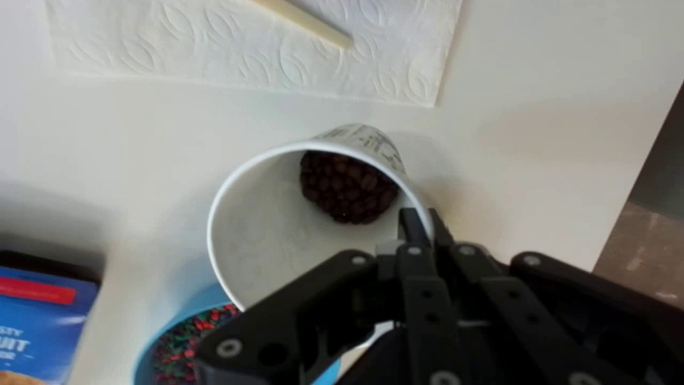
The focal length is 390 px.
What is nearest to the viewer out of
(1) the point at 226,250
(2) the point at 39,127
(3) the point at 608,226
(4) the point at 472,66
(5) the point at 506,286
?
(5) the point at 506,286

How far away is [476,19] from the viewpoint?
1.046ft

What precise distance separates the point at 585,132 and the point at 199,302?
0.399 m

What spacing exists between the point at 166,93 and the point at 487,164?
0.291 m

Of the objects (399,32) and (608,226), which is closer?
(399,32)

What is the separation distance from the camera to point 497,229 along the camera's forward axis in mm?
425

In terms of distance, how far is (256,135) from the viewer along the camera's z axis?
1.041ft

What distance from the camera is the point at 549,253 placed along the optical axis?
1.511ft

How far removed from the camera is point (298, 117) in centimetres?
32.0

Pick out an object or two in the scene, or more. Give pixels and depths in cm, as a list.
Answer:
- cup (257,230): 18.1 cm

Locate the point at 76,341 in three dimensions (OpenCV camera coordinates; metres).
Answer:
(-0.212, 0.117, 0.311)

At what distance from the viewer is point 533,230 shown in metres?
0.439

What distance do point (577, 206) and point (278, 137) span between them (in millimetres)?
340

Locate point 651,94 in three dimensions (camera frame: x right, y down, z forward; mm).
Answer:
(305, -99, 391)

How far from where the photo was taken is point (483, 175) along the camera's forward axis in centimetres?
38.8

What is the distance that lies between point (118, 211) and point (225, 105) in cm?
12.4

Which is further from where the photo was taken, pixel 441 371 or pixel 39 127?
pixel 39 127

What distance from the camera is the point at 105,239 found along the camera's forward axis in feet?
1.065
